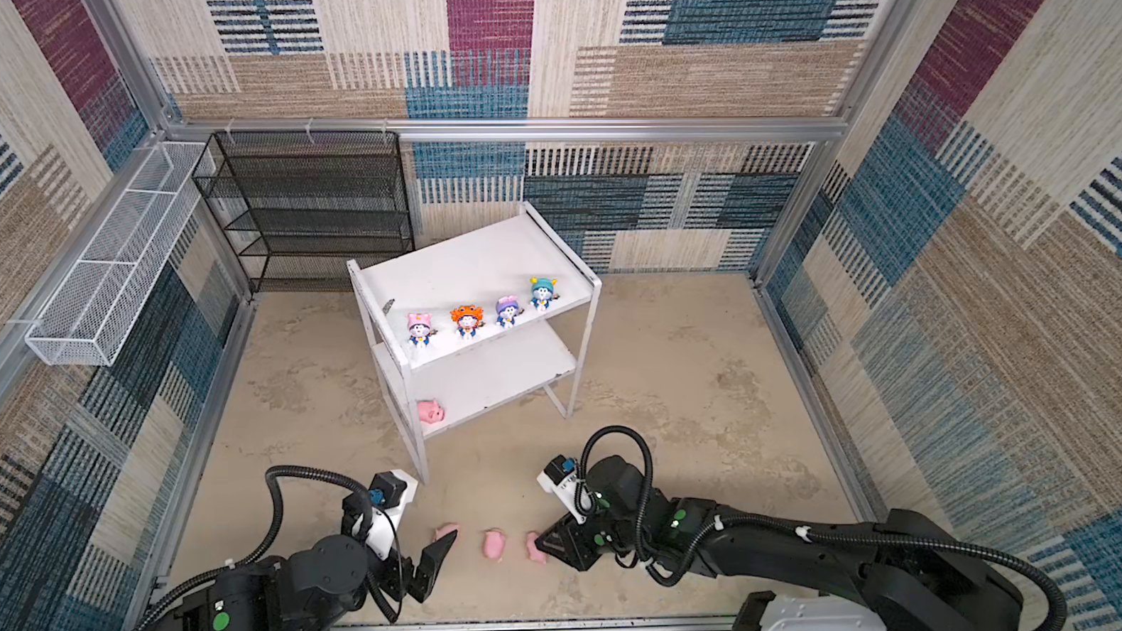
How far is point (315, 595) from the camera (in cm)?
49.6
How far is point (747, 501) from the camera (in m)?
0.905
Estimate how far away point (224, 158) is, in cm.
96.9
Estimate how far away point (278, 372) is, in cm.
108.3
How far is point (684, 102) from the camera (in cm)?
95.4
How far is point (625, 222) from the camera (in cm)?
117.4
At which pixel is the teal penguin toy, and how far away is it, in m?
(542, 290), 0.701 m
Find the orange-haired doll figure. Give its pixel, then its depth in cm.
(467, 318), 67.1 cm
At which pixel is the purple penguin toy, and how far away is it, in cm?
(507, 308), 68.1 cm
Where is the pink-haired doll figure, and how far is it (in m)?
(419, 330), 0.664 m
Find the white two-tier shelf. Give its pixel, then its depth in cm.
(470, 320), 67.2 cm
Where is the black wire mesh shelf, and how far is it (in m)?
(295, 208), 1.119 m
